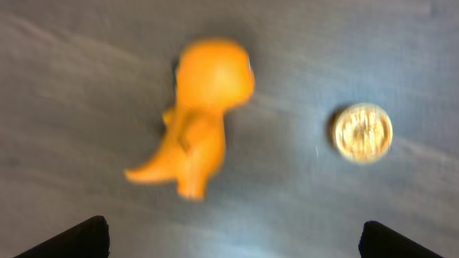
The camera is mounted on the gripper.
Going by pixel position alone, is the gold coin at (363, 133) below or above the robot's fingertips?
Above
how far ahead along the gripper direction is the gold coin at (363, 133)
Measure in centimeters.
Approximately 14.1 cm
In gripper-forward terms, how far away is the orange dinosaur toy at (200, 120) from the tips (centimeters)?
Approximately 14.1 cm
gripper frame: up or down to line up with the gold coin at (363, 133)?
Down
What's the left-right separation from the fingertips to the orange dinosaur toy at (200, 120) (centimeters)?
Left by 3.1 cm
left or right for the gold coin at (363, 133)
Right
